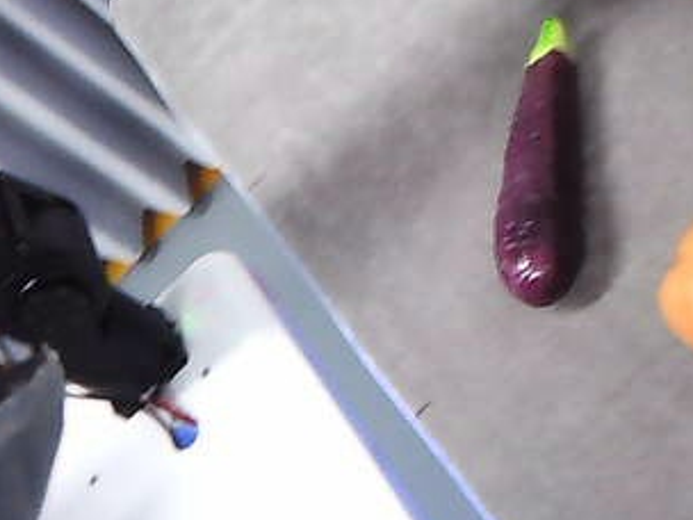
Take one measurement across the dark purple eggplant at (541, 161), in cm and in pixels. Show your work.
True span ≈ 4.2 cm
Opposite edges: (504, 161), (580, 161)
Span in the image = 580 - 504 = 76 px
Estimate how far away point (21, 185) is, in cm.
55.3
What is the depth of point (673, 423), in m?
0.455
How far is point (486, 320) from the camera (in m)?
0.533
